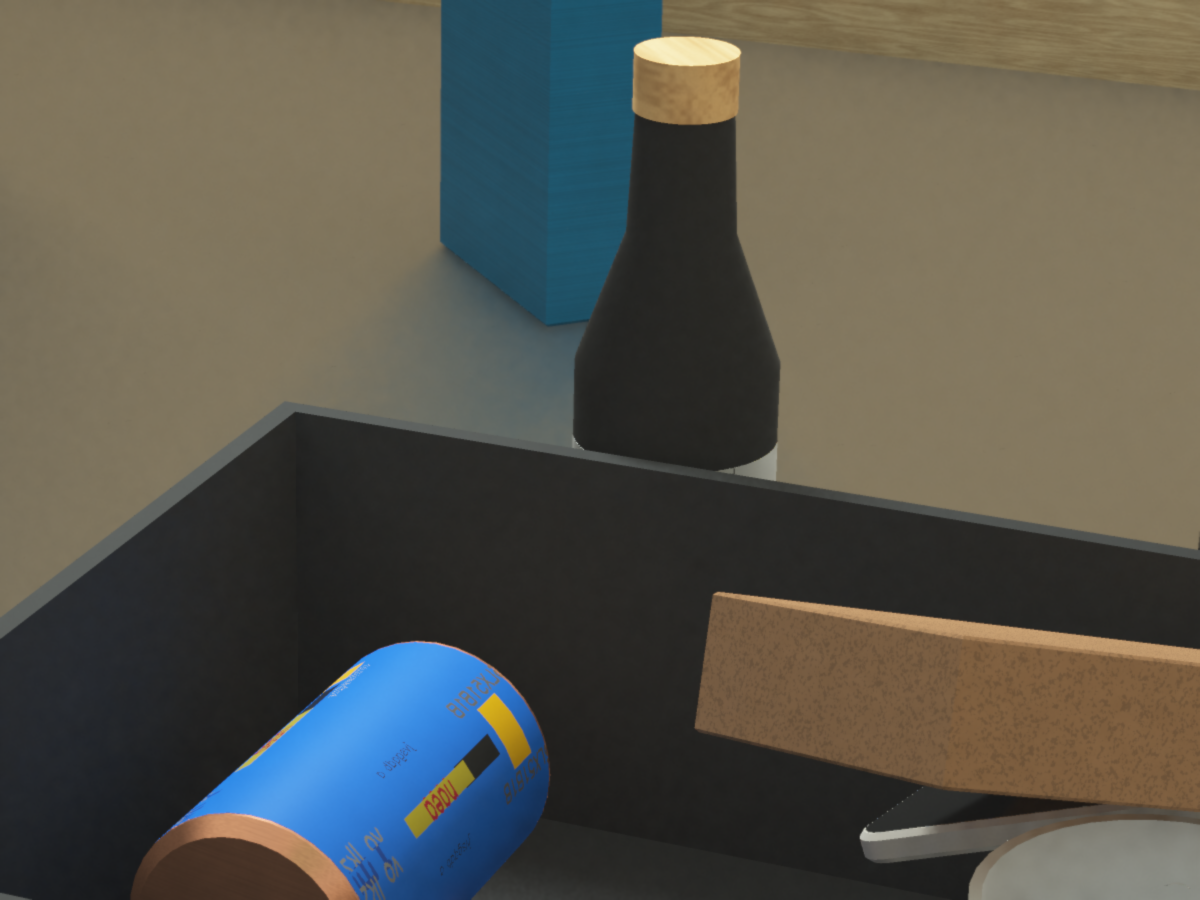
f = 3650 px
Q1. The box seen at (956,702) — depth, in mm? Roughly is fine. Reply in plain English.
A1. By my estimate, the box seen at (956,702) is 799 mm from the camera.

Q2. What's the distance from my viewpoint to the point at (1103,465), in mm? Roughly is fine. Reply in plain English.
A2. The point at (1103,465) lies at roughly 3227 mm from the camera.

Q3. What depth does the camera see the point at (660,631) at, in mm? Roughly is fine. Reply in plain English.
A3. The estimated depth of the point at (660,631) from the camera is 1047 mm.

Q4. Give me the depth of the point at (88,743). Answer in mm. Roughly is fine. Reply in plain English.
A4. The camera sees the point at (88,743) at a depth of 972 mm.

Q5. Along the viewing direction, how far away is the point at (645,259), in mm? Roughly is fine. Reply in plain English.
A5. The camera is separated from the point at (645,259) by 1034 mm.

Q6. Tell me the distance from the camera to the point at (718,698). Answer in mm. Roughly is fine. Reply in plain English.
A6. The point at (718,698) is at a depth of 874 mm.

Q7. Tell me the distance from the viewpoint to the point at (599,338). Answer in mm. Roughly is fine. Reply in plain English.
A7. The estimated depth of the point at (599,338) from the camera is 1045 mm.

